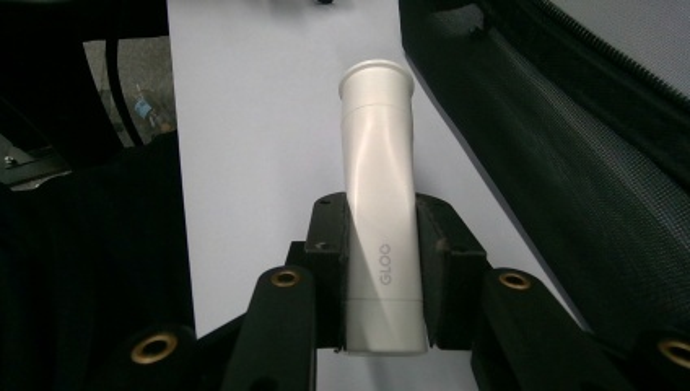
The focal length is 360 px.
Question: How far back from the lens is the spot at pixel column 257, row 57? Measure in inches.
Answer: Somewhere near 8.8in.

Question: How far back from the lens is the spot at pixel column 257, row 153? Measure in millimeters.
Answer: Depth: 179mm.

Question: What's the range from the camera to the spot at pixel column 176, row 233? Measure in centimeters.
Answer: Estimated at 25.0cm.

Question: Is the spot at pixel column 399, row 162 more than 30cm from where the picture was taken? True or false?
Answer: false

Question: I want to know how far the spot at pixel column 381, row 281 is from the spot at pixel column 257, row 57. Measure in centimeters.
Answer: roughly 18.4cm

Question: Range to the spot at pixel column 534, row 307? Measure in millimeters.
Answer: The camera is 62mm from the spot at pixel column 534, row 307.

